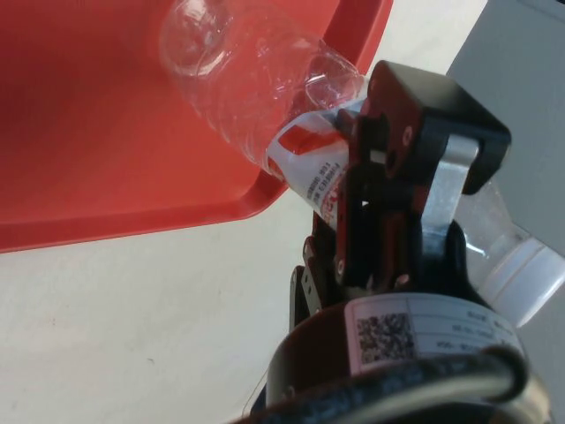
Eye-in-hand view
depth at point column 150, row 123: 33.0 cm
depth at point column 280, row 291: 63.6 cm
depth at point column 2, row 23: 23.9 cm
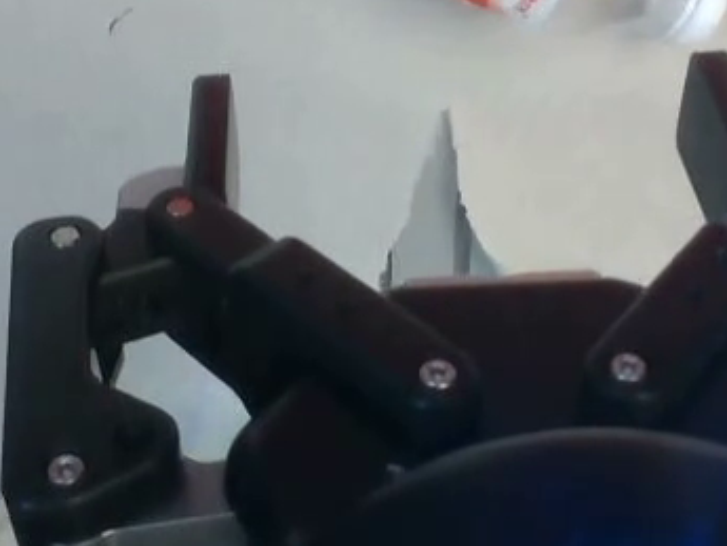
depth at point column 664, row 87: 59.5 cm
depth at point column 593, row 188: 62.6 cm
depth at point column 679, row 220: 63.9 cm
